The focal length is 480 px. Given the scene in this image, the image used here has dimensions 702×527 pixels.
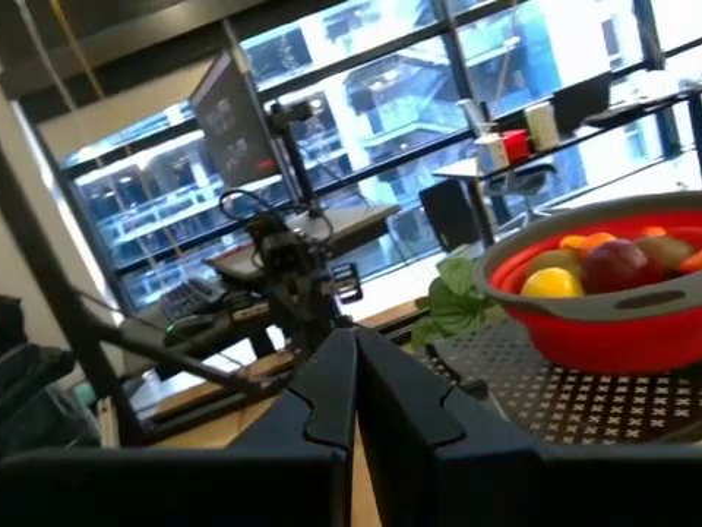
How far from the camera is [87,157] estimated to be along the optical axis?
11.508ft

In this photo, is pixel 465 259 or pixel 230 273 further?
pixel 230 273

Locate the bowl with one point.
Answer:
(657, 330)

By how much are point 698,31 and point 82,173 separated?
4952 millimetres

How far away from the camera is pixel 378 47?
151.16 inches

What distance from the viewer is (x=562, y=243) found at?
0.443 meters

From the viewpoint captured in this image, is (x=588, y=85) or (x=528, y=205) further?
(x=528, y=205)

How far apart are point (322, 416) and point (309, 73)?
4080mm

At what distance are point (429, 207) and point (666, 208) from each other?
134.50 inches

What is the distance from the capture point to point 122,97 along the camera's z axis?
3.483 meters

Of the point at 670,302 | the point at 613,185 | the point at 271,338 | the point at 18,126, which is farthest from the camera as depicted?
the point at 613,185

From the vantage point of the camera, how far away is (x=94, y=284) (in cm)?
359.6

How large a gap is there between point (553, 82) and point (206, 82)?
3522 millimetres

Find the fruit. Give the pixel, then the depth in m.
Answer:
[613,264], 0.343 m

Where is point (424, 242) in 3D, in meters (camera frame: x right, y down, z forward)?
(0.622, -0.182, 4.122)

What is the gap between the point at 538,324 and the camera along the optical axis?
1.101ft

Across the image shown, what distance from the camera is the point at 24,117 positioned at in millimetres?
3365

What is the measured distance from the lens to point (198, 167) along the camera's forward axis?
359.9 centimetres

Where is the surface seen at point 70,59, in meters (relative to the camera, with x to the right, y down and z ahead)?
(-2.088, -1.522, 3.356)
